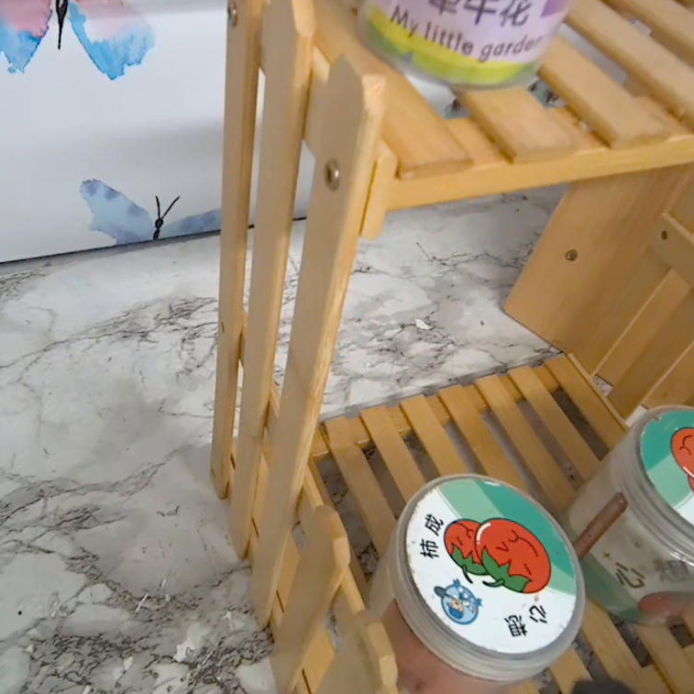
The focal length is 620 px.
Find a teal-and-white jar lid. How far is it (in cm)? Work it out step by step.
Pixel: (489, 589)
Edge pixels: (421, 641), (548, 513)
Apparent size = √((548 - 421)² + (641 - 513)²) = 180 px
True size ≈ 8.3 cm
Depth = focal length × true size / apparent size = 620 × 8.3 / 180 = 28.6 cm
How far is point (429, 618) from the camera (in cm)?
25.4
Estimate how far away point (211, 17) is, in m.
0.447
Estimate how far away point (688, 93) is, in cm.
17.5
